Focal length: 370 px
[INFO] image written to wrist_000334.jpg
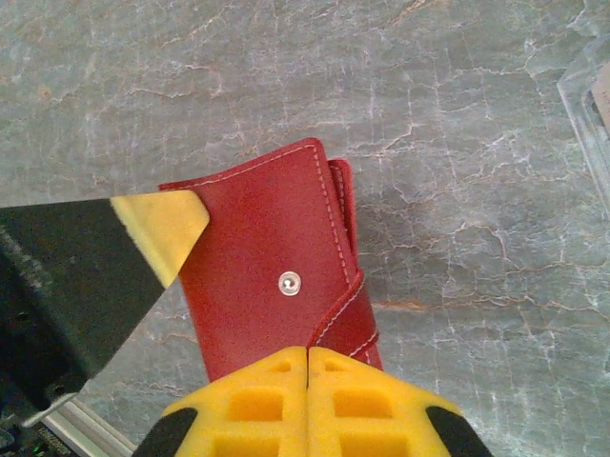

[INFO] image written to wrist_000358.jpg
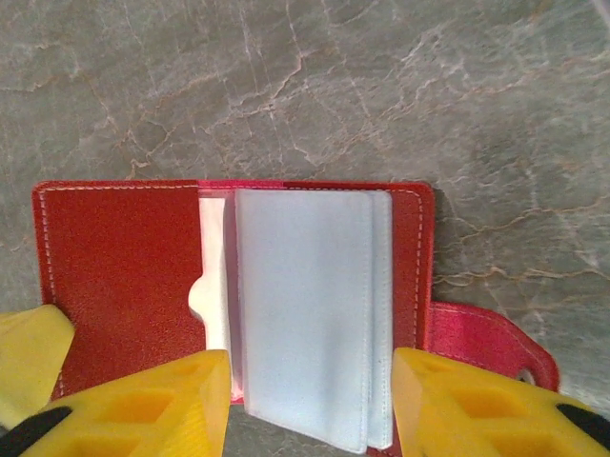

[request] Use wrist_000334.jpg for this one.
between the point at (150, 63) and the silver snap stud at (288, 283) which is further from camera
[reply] the point at (150, 63)
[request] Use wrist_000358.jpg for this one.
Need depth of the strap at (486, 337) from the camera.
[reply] 12.1 cm
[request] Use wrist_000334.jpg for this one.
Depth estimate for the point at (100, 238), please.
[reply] 11.6 cm
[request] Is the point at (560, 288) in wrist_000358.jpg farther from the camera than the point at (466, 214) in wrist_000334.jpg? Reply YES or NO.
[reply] NO
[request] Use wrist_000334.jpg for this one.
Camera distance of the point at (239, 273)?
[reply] 15.3 cm
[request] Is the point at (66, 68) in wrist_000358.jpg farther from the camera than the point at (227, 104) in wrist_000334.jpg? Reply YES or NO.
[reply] NO
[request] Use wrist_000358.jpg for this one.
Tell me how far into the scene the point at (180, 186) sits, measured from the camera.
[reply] 15.1 cm
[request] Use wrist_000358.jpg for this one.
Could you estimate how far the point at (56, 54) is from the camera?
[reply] 21.0 cm
